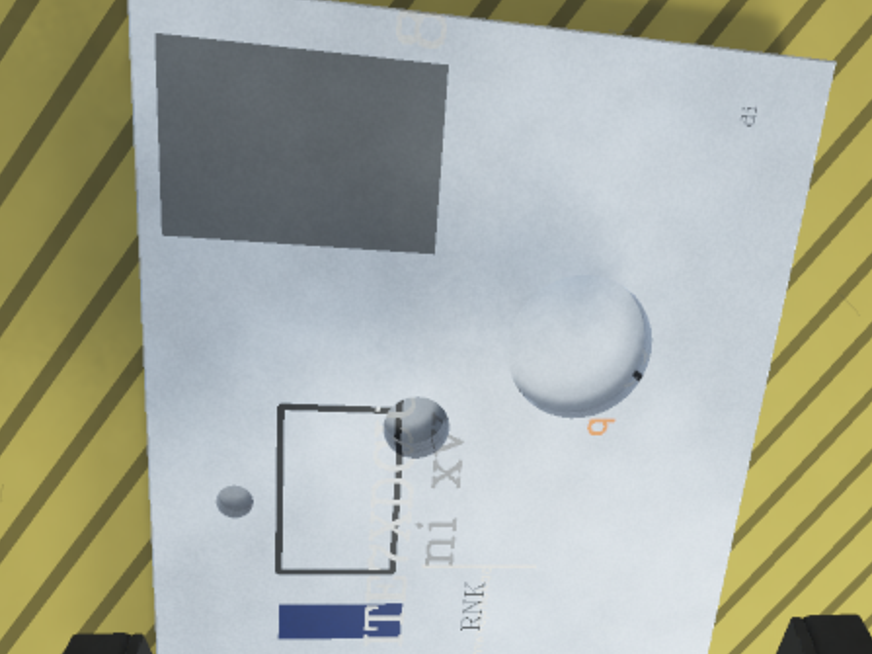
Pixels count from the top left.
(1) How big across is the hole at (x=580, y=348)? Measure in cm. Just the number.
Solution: 3.4
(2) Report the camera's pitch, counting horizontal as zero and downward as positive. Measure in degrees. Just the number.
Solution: 75
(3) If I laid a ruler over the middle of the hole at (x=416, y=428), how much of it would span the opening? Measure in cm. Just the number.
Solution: 1.5
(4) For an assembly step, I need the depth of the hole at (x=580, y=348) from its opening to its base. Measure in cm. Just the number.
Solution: 0.5
